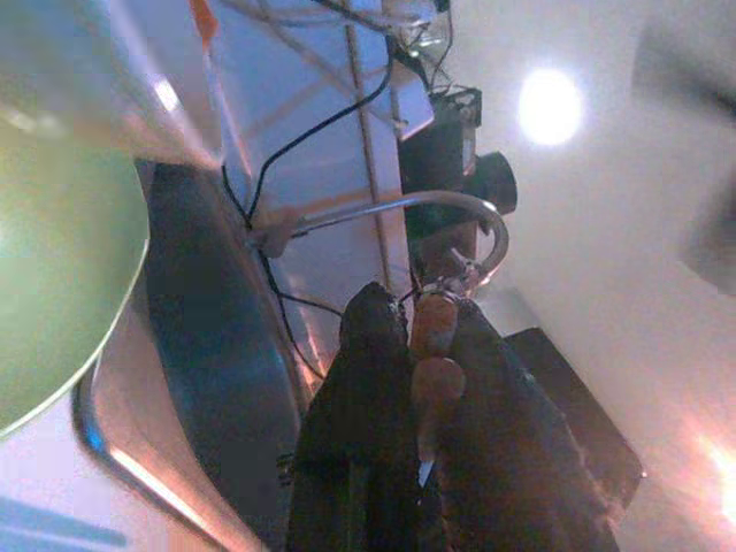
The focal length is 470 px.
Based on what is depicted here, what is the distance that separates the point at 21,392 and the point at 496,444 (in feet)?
0.334

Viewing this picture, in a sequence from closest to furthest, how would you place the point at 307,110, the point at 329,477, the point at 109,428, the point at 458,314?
the point at 329,477, the point at 458,314, the point at 109,428, the point at 307,110

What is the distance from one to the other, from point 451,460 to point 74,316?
11.1cm

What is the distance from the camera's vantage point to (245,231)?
544 millimetres

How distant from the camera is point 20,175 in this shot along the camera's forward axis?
12.0 cm

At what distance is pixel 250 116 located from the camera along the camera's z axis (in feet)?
1.696

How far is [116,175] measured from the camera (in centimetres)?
16.3

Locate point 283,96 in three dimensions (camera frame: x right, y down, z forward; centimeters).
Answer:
(-9.6, -20.0, 51.0)

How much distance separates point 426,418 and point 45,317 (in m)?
0.101

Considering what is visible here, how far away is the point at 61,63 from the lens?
0.086m

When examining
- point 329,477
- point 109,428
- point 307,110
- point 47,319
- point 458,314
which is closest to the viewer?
point 329,477

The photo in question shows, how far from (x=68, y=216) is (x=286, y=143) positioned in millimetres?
435

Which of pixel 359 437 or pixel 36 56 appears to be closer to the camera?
pixel 359 437

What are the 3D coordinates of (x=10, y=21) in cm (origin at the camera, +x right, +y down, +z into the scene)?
(-6.1, -4.4, 7.9)

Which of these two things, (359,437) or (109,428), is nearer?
(359,437)

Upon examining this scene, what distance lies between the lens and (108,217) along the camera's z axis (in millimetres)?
152

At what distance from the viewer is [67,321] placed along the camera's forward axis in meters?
0.122

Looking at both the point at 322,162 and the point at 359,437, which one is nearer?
the point at 359,437

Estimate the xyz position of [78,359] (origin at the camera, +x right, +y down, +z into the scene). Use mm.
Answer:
(-78, 22, 122)

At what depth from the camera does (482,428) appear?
0.064 meters

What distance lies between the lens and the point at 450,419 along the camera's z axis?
67mm

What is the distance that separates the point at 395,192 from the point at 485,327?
21.51 inches
